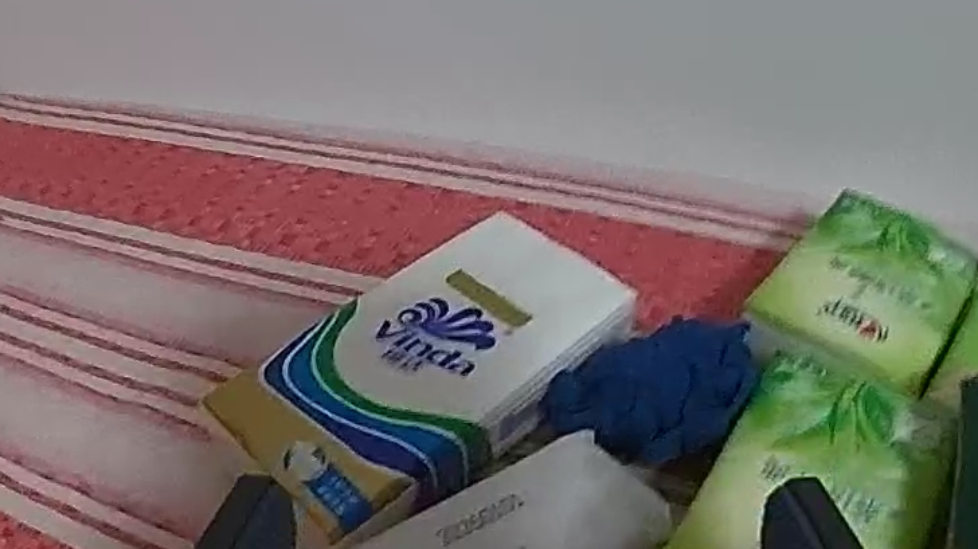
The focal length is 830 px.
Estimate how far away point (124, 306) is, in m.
0.259
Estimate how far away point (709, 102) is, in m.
0.289
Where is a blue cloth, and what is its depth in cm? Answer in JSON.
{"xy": [668, 393], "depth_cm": 19.4}
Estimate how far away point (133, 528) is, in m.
0.196
